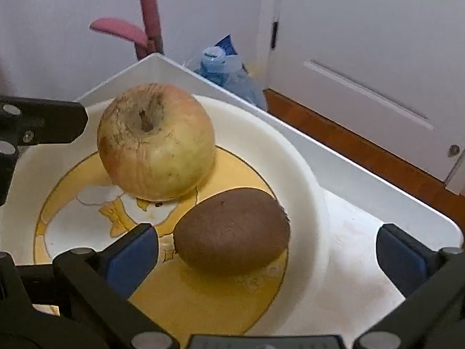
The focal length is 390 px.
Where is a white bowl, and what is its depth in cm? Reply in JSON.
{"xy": [311, 182], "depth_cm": 23.4}
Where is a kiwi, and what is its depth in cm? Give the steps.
Position in the image: (232, 231)
Opposite edges: (175, 252), (287, 215)
Span in the image = √((287 - 175)² + (252 - 215)²) = 118 px
Real span ≈ 6.5 cm
Depth = focal length · real span / span in the image = 390 · 6.5 / 118 = 21.5 cm
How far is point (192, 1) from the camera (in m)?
1.008
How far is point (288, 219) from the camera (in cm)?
23.9
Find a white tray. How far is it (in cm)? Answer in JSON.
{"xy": [416, 203], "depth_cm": 22.9}
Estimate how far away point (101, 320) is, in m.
0.062
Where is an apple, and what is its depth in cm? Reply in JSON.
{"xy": [156, 141], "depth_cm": 20.7}
